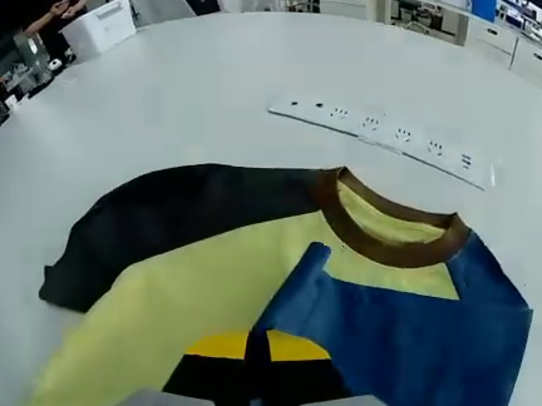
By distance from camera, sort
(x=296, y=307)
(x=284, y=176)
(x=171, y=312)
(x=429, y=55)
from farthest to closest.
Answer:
(x=429, y=55)
(x=284, y=176)
(x=171, y=312)
(x=296, y=307)

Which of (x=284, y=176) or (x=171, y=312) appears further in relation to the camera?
(x=284, y=176)

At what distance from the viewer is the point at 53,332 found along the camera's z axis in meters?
0.17

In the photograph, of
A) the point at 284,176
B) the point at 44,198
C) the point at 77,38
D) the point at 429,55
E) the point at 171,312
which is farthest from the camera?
the point at 77,38

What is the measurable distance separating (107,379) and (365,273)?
8.64 inches

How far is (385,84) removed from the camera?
1.167 feet

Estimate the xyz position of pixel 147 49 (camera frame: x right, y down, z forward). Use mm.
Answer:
(-387, -498, 674)

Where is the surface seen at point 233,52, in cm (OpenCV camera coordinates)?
(-7.6, -33.1, 50.4)

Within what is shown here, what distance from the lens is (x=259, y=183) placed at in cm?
24.8

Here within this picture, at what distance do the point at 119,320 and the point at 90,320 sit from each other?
0.094ft

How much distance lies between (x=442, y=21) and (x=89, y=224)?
466.8cm

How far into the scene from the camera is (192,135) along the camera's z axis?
317mm

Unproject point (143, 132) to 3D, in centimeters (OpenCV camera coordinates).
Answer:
(-18.4, -10.5, 34.3)

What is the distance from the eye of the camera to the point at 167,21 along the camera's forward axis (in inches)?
39.14

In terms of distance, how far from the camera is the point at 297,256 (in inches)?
7.85

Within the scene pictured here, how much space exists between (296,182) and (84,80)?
2.694ft

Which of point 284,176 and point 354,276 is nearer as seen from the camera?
point 354,276

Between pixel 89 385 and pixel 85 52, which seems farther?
pixel 85 52

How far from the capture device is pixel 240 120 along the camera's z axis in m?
0.32

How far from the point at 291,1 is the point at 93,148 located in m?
3.16

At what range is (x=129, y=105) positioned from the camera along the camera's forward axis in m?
0.41

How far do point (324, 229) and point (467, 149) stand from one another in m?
0.22

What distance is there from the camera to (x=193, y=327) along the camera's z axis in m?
0.17
